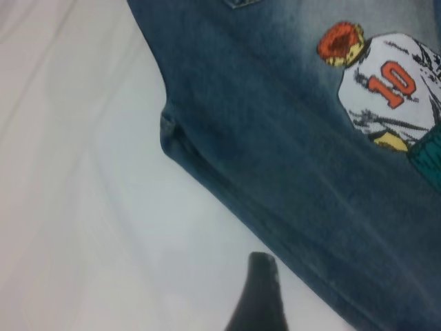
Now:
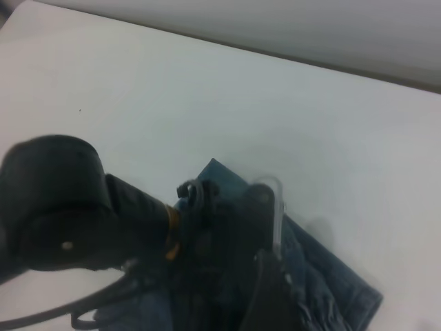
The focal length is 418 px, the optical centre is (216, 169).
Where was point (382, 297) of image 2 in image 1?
out of view
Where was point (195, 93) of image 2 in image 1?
out of view
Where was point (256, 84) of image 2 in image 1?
out of view
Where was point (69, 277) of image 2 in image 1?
[25, 214]
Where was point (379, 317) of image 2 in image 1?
out of view
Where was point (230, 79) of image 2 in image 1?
out of view
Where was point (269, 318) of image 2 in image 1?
on the gripper
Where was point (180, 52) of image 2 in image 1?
out of view
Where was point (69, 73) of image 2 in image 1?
out of view
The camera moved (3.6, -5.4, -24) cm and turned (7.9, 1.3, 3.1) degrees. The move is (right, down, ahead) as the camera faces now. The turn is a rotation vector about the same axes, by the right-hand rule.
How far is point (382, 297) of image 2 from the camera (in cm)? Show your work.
Match in image 1: out of view, so can't triangulate
Depth by eye ≈ 39.8 cm
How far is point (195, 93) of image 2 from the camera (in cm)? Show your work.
Match in image 1: out of view, so can't triangulate
Depth by eye ≈ 62.7 cm
